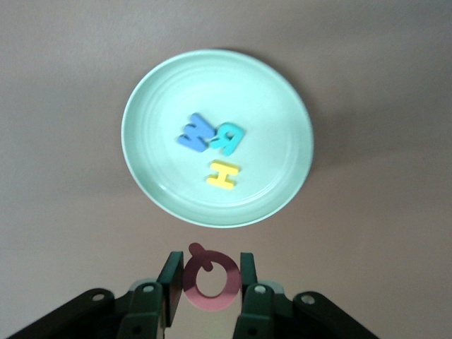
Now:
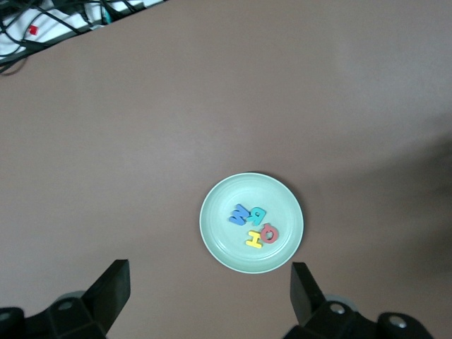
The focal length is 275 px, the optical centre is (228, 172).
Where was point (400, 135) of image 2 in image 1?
out of view
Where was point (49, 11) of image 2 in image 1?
out of view
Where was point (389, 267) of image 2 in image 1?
[427, 226]
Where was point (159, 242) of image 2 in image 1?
[63, 169]
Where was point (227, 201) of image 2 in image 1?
[174, 106]
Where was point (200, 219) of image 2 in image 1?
[124, 140]
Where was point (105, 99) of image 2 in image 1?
out of view
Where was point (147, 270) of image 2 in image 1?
[55, 208]
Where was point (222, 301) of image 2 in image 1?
[171, 252]
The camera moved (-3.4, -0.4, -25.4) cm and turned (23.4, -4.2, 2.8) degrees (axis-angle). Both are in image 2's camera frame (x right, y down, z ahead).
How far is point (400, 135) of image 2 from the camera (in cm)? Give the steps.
In image 1: out of view, so can't triangulate
Estimated depth ≈ 49.3 cm
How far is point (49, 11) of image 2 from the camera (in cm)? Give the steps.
In image 1: out of view, so can't triangulate
Estimated depth ≈ 57.2 cm
